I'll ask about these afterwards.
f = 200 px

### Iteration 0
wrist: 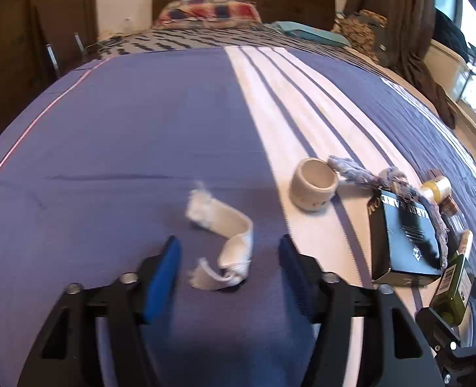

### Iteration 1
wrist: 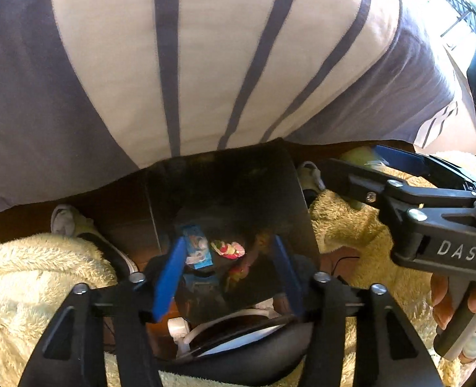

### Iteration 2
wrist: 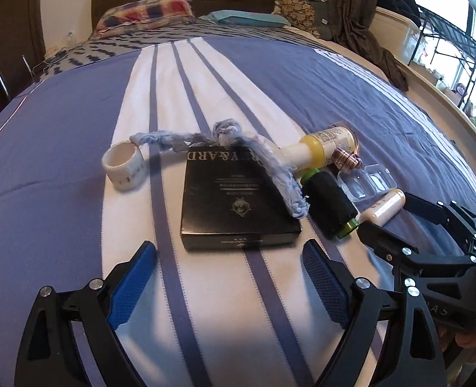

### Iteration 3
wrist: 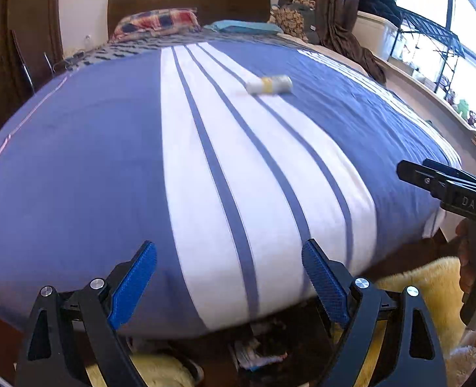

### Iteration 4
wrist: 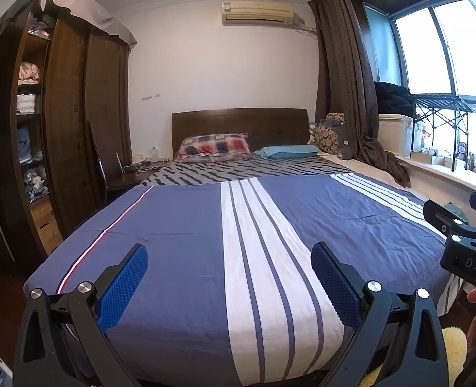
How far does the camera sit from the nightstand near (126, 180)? 153.2 cm from the camera.
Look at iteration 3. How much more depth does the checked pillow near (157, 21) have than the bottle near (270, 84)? by 62.4 cm
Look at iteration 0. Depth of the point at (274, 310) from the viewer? Maybe 9.6 cm.
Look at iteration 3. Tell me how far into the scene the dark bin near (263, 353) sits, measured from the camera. Maybe 41.5 cm.
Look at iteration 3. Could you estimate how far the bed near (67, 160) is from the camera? It's 17.7 cm away.
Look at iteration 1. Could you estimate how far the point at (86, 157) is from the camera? 13.0 cm or so.
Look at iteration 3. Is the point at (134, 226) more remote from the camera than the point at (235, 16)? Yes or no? No.
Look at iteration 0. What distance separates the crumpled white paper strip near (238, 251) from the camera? Roughly 10.6 cm.
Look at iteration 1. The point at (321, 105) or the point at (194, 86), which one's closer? The point at (194, 86) is nearer.
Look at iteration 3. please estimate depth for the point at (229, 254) Approximately 14.0 cm.
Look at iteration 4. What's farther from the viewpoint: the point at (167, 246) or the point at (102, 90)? The point at (102, 90) is farther.
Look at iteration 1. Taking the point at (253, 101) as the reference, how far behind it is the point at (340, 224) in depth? 17.8 cm farther.
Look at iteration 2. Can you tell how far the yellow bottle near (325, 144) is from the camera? About 15.2 cm.
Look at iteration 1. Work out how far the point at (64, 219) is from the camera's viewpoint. Depth: 26.8 cm.
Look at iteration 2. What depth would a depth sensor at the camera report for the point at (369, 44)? 73.8 cm or so.
